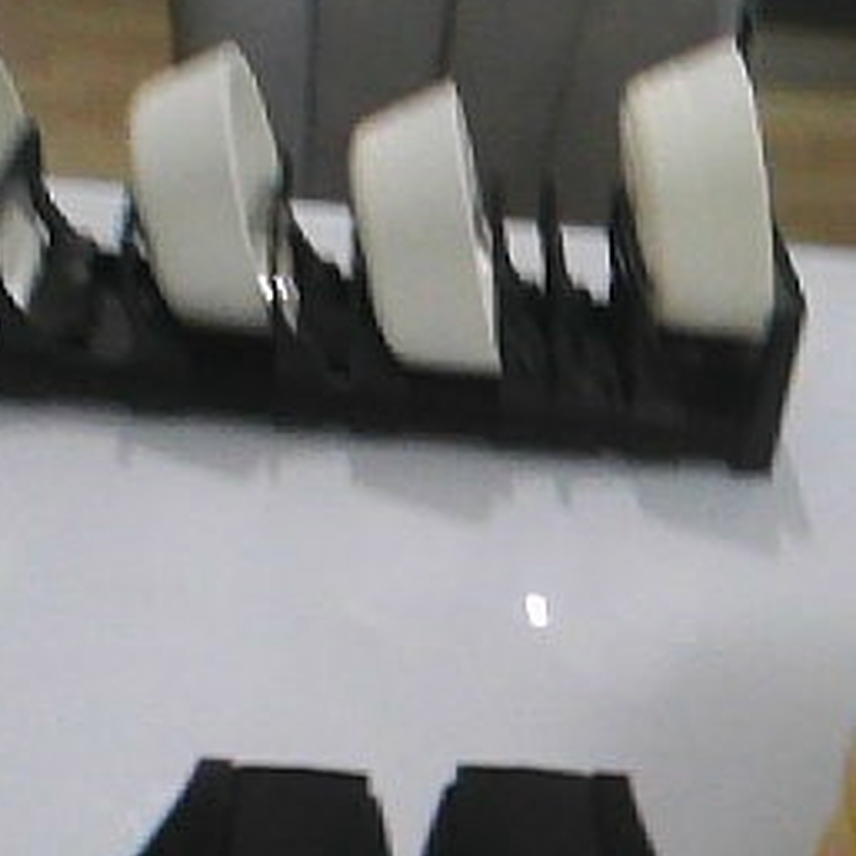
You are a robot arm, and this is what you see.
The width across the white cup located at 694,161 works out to 0.057 metres.
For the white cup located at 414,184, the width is 0.051 metres.
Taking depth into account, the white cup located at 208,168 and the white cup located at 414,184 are 0.085 metres apart.
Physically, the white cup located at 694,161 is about 0.116 metres in length.
